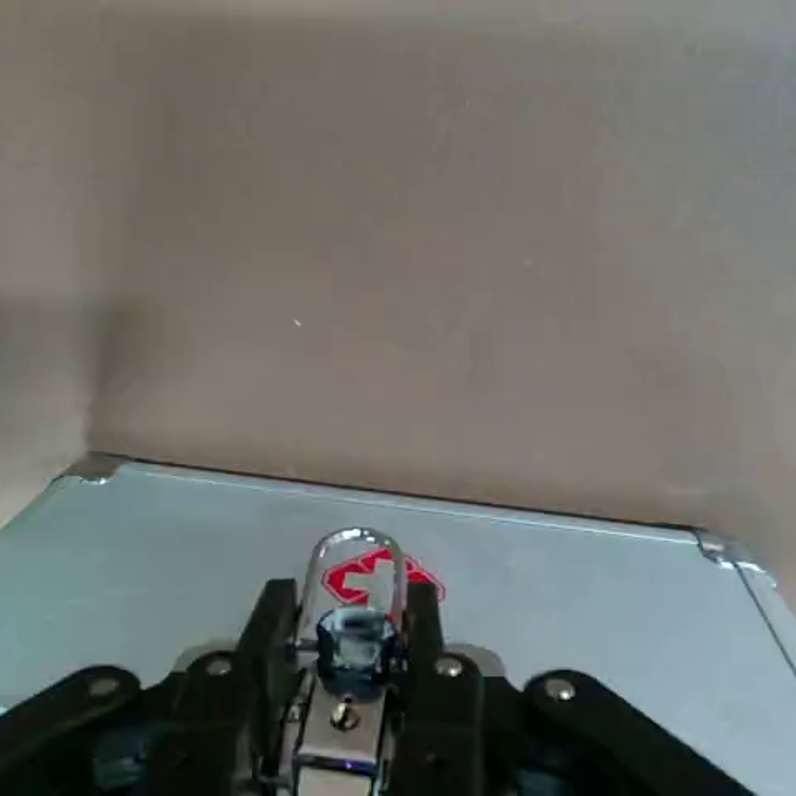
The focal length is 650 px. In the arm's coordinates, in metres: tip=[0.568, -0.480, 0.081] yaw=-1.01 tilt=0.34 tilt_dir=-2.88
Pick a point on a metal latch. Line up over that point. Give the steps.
Metal latch: pixel (355, 639)
Where the gripper would land: (353, 615)
Offset right in the image ≈ 0.004 m
Offset up in the image ≈ 0.013 m (measured parallel to the ground, though from here the point appears below the landing spot)
Image right, in the arm's axes = (cos(yaw), sin(yaw)) = (cos(-1.01), sin(-1.01)) = (0.532, -0.847)
Image up, in the arm's axes = (-sin(yaw), cos(yaw)) = (0.847, 0.532)
Move = offset right · image right + offset up · image up = 0.004 · (0.532, -0.847) + 0.013 · (0.847, 0.532) = (0.013, 0.004) m
Goal = tip + move = (0.568, -0.480) + (0.013, 0.004) = (0.581, -0.476) m
Length of the move = √(0.013² + 0.004²) = 0.014 m
Lined up before the move (within 0.02 m)? 0.014 < 0.02, so yes
